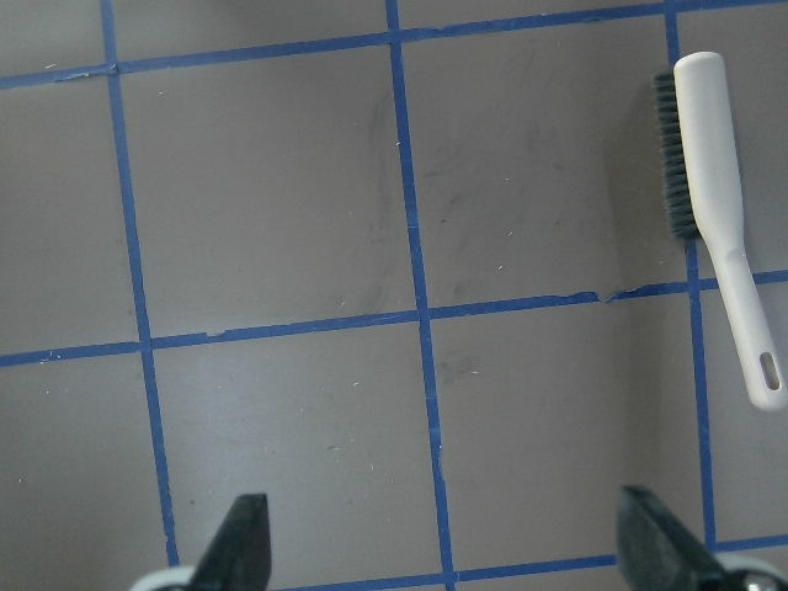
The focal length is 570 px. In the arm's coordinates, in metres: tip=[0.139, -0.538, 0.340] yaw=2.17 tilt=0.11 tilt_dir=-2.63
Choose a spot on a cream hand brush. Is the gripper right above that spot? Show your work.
Cream hand brush: at (714, 185)
Going straight down, the gripper lands at: (410, 366)
Offset right in the image ≈ 0.235 m
Offset up in the image ≈ 0.140 m
Image right, in the arm's axes = (cos(yaw), sin(yaw)) = (cos(2.17), sin(2.17)) = (-0.564, 0.826)
Image up, in the arm's axes = (-sin(yaw), cos(yaw)) = (-0.826, -0.564)
Move = offset right · image right + offset up · image up = 0.235 · (-0.564, 0.826) + 0.140 · (-0.826, -0.564) = (-0.248, 0.115) m
Target = tip + move = (0.139, -0.538) + (-0.248, 0.115) = (-0.109, -0.423) m
Distance to move = √((-0.248)² + 0.115²) = 0.273 m
Lined up (within 0.02 m)? 0.273 ≥ 0.02, so no
